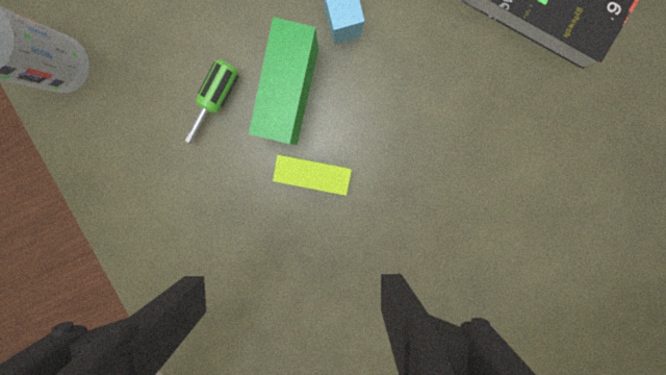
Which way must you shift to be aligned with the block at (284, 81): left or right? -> left
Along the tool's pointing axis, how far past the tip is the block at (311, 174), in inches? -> 8.7 in
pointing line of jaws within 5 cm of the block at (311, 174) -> yes
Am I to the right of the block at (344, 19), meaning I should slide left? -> no
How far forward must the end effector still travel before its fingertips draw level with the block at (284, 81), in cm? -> 17.7 cm
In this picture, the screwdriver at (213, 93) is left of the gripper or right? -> left
